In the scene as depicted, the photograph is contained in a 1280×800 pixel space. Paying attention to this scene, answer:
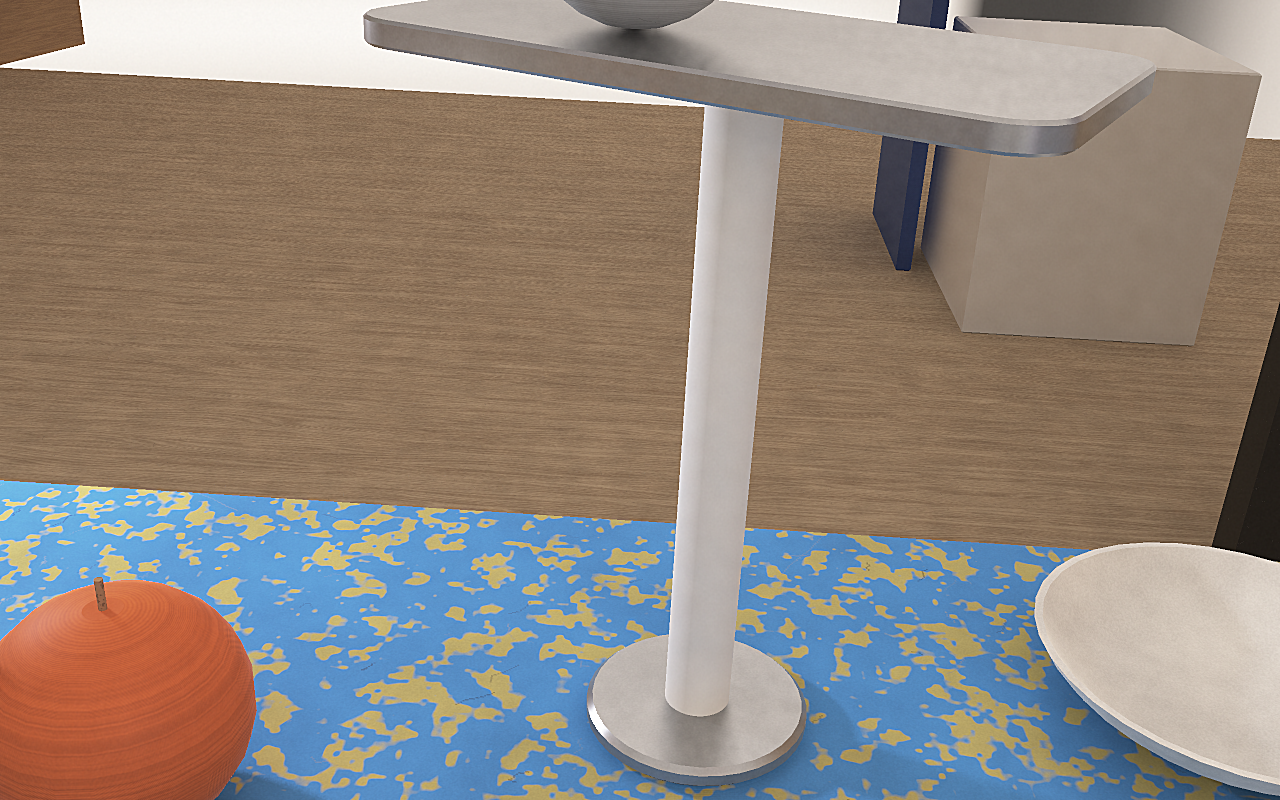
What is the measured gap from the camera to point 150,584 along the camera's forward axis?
15.25 inches

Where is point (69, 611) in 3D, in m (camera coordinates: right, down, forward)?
(-0.165, 0.061, 0.367)

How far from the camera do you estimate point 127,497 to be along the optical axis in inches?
22.34

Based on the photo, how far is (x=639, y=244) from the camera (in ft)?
10.504

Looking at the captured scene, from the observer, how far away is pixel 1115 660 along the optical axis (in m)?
0.483

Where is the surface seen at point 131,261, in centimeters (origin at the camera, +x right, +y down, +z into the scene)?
(-117.1, -31.9, 291.8)

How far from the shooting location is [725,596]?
1.371ft

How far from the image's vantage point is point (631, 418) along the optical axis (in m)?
2.297

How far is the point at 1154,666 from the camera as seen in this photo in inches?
18.97

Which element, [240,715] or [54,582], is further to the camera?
[54,582]

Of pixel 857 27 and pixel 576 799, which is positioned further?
pixel 576 799

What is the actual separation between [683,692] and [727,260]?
0.157 meters

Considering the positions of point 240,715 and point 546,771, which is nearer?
point 240,715

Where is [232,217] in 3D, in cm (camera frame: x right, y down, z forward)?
(-104.5, -46.8, 324.7)

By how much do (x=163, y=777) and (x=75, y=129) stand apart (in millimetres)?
4087

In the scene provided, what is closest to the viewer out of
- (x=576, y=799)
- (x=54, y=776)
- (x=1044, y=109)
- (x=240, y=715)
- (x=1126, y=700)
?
(x=1044, y=109)

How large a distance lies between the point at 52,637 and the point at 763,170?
0.788ft

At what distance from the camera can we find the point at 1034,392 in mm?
2485

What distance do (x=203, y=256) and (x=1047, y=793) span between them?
2840mm

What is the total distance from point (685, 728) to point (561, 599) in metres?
0.098

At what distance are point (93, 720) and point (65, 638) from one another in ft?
0.088

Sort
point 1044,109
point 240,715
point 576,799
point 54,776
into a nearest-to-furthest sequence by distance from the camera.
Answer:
point 1044,109
point 54,776
point 240,715
point 576,799

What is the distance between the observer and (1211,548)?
51.7 centimetres
